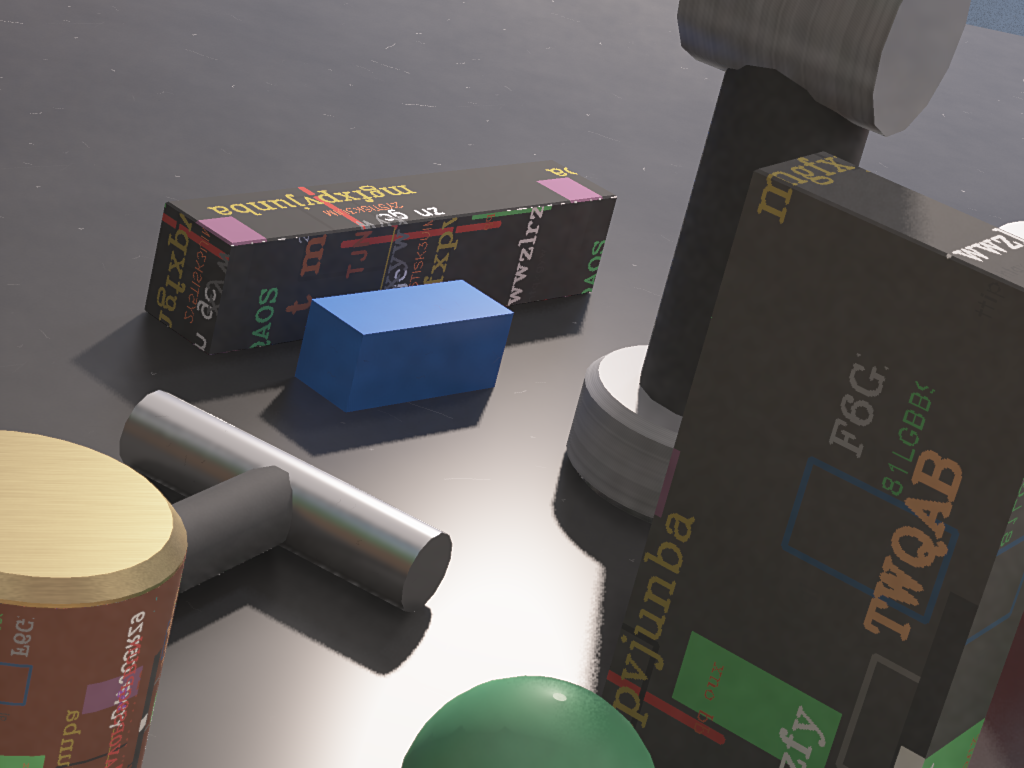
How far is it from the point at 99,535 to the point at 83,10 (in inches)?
28.89

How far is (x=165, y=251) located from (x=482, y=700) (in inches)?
13.70

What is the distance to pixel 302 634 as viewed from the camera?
2.525 feet

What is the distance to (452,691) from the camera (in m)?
0.760

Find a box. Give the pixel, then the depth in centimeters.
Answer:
[370,245], 96.6 centimeters

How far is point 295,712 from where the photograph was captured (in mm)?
730

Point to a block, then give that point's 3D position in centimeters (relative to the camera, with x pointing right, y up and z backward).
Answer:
(402, 344), at (-3.9, 1.4, -92.0)

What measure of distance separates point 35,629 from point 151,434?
0.915 ft

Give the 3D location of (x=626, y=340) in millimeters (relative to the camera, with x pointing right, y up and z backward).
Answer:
(45, 17, -1039)

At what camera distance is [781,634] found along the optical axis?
0.701 metres

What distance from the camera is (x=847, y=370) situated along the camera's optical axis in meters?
0.672

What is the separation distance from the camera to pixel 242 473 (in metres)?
0.803

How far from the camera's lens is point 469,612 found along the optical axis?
31.72 inches

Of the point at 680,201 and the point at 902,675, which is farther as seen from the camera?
the point at 680,201

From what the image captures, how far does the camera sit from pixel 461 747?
62.8 centimetres

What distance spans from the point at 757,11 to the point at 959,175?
541 millimetres

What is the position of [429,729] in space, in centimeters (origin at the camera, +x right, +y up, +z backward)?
(-2.0, -8.5, -64.1)

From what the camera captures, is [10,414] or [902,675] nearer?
[902,675]
